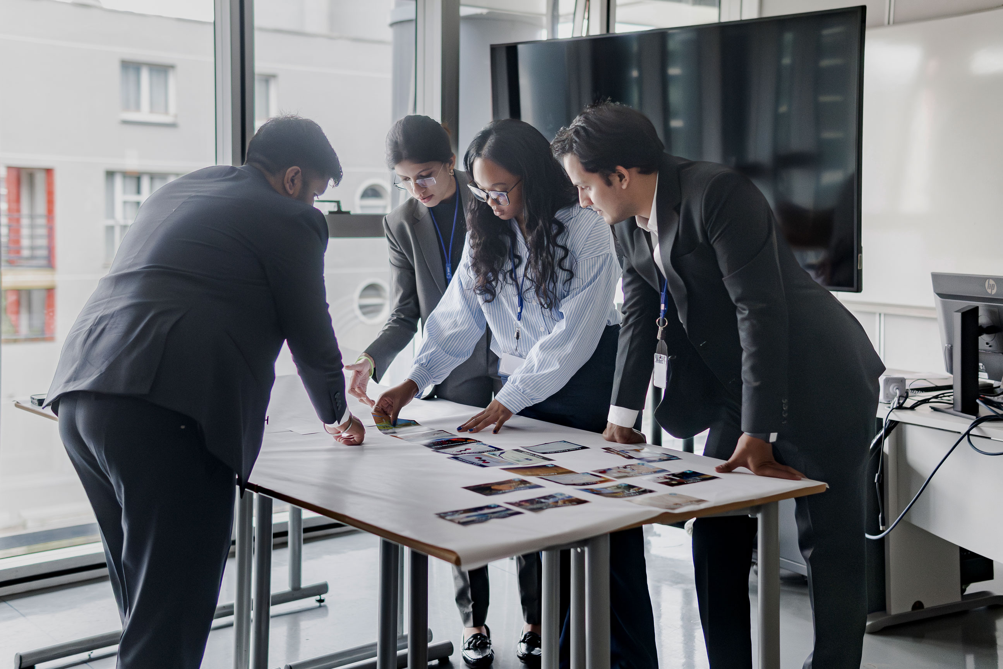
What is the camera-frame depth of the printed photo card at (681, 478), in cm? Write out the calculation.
Opposite edges: (652, 479), (717, 477)
Physical span across the view ≈ 12.9 cm
Span in pixels = √((717 − 652)² + (479 − 477)²) = 65 px
Focal length ≈ 850 px
Distance from the camera = focal length × physical span ÷ span in pixels = 850 × 12.9 ÷ 65 = 168.7 cm
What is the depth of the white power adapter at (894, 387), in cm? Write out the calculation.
Opposite edges: (889, 375), (889, 402)
Physical span across the view ≈ 8.8 cm
Span in pixels = 402 − 375 = 27 px
Distance from the camera = focal length × physical span ÷ span in pixels = 850 × 8.8 ÷ 27 = 277.0 cm
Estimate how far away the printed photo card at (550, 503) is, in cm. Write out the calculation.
Opposite edges: (505, 503), (586, 500)
Physical span across the view ≈ 14.4 cm
Span in pixels = √((586 − 505)² + (503 − 500)²) = 81 px
Distance from the camera = focal length × physical span ÷ span in pixels = 850 × 14.4 ÷ 81 = 151.1 cm
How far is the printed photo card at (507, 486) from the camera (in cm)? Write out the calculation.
Opposite edges: (463, 487), (542, 487)
Physical span across the view ≈ 15.2 cm
Span in pixels = 542 − 463 = 79 px
Distance from the camera = focal length × physical span ÷ span in pixels = 850 × 15.2 ÷ 79 = 163.5 cm
